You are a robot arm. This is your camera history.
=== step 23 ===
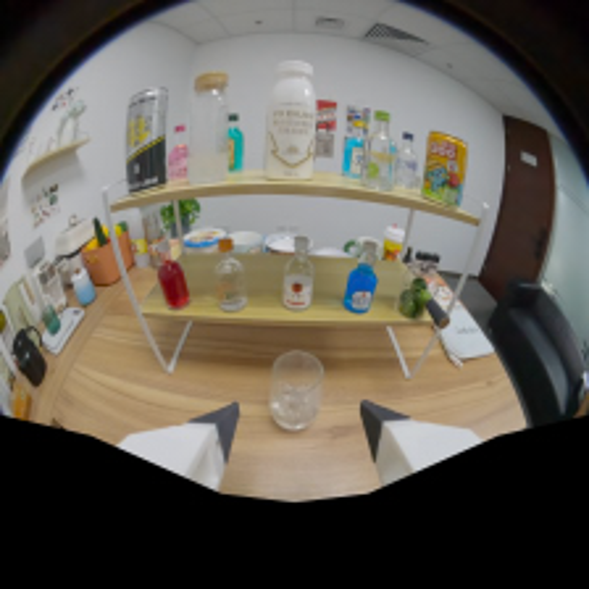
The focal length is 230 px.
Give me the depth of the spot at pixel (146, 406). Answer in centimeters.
roughly 31.5 centimeters
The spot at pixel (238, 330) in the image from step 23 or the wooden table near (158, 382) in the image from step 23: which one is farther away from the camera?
the spot at pixel (238, 330) in the image from step 23
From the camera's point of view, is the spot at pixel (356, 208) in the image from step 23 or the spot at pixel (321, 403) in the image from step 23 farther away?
the spot at pixel (356, 208) in the image from step 23
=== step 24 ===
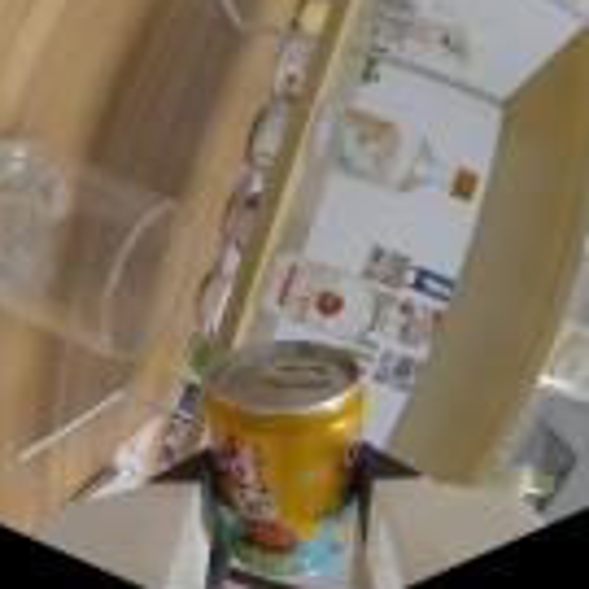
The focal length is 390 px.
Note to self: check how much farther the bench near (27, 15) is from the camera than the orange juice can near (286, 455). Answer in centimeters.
roughly 2.7 centimeters
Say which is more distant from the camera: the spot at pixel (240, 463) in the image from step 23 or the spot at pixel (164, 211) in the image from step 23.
the spot at pixel (164, 211) in the image from step 23
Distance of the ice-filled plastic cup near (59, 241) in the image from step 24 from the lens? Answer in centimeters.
roughly 10.4 centimeters
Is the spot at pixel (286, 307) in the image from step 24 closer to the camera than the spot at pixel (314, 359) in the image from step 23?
yes
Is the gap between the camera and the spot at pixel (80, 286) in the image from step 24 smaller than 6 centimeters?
no
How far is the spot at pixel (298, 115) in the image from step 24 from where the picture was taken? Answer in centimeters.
roughly 17.8 centimeters
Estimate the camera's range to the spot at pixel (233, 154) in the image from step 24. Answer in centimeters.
roughly 53.4 centimeters
